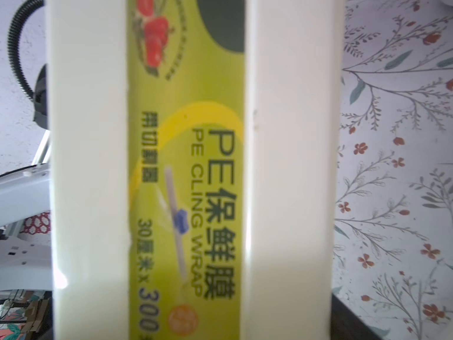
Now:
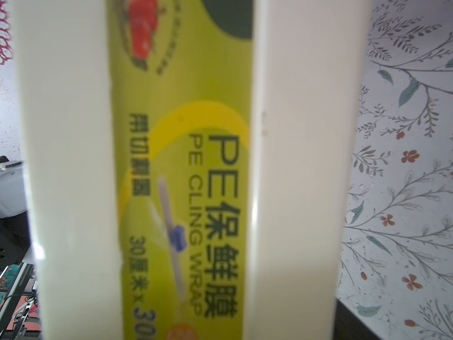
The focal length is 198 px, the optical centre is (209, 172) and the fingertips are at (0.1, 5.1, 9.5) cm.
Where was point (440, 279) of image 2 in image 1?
[387, 255]
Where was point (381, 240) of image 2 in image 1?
[340, 226]
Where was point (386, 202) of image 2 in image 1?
[342, 191]
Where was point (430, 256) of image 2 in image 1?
[379, 235]
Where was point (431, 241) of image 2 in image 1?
[379, 223]
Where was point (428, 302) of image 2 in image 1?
[379, 277]
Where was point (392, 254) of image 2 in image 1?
[349, 237]
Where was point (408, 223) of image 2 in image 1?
[360, 208]
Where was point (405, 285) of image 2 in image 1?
[360, 264]
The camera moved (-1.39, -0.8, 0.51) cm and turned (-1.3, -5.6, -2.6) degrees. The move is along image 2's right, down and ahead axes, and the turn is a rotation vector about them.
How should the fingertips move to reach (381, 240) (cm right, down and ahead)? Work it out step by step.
Match in image 1: (340, 226)
Lens distortion: small
Without the rotation = (340, 226) rotated by (1.3, 5.6, 2.6) degrees = (366, 232)
Parallax in x = 366 − 381 = -15 px
Pixels from centre = 366 − 209 = 157 px
Depth = (focal length × move right − pixels from centre × move ahead) ÷ parallax = (198 × (-1.39) − 157 × 0.51) ÷ (-15) = (-275.22 − 80.07) ÷ (-15) = -355.29 ÷ (-15) = 23.7 cm
Right of the camera ≈ 20.6 cm
Down from the camera ≈ 7.6 cm
From the fingertips = (right, down, depth) − fingertips = (20.6, 7.6, 23.7) − (0.1, 5.1, 9.5) = (20.5, 2.5, 14.2) cm
Between the fingers? no
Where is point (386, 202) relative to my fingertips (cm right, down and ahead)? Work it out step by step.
Match in image 1: (342, 191)
Lens distortion: small
Without the rotation = (342, 191) rotated by (1.3, 5.6, 2.6) degrees = (371, 195)
Parallax in x = 371 − 386 = -15 px
Pixels from centre = 371 − 209 = 162 px
Depth = (focal length × move right − pixels from centre × move ahead) ÷ parallax = (198 × (-1.39) − 162 × 0.51) ÷ (-15) = (-275.22 − 82.62) ÷ (-15) = -357.84 ÷ (-15) = 23.9 cm
Right of the camera ≈ 21.4 cm
Down from the camera ≈ 3.4 cm
From the fingertips = (right, down, depth) − fingertips = (21.4, 3.4, 23.9) − (0.1, 5.1, 9.5) = (21.3, -1.7, 14.4) cm
Between the fingers? no
